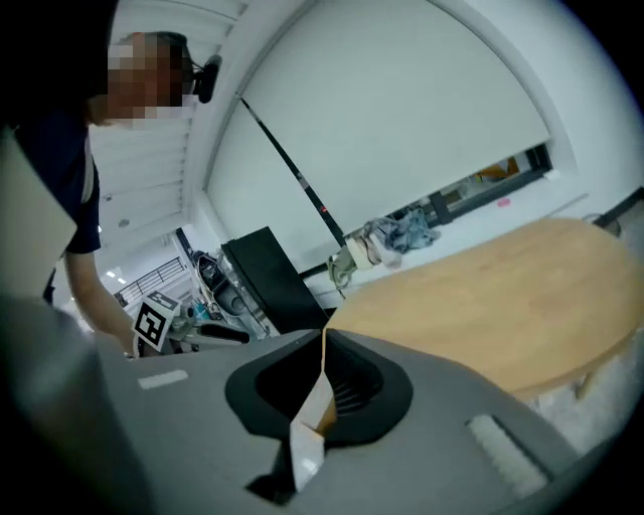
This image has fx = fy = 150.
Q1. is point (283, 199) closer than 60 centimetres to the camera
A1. nope

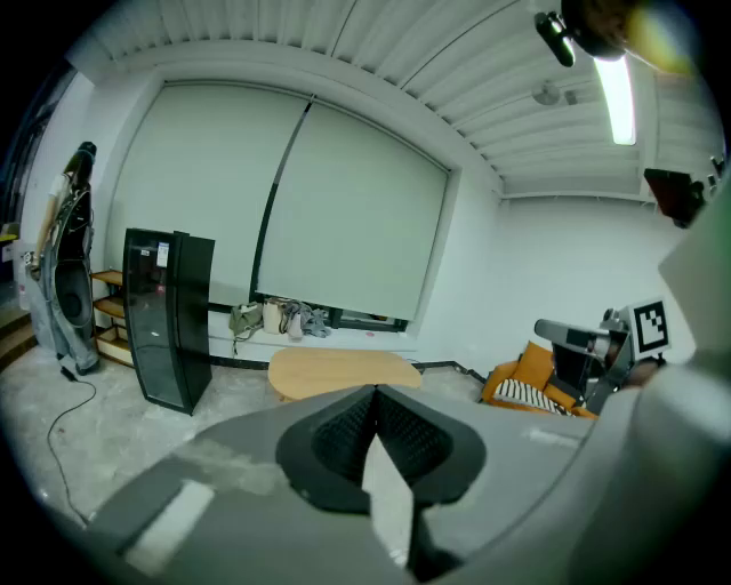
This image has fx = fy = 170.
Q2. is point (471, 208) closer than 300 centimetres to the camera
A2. yep

